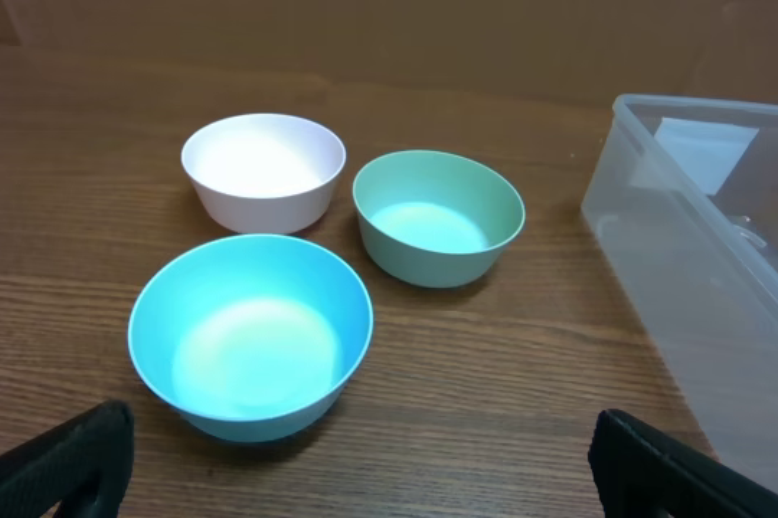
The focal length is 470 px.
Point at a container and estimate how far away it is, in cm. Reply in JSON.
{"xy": [264, 158], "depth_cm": 39.5}
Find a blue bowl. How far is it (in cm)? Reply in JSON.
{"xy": [251, 328], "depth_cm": 28.3}
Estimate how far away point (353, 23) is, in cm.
53.9
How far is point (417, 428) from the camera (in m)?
0.248
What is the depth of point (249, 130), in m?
0.387
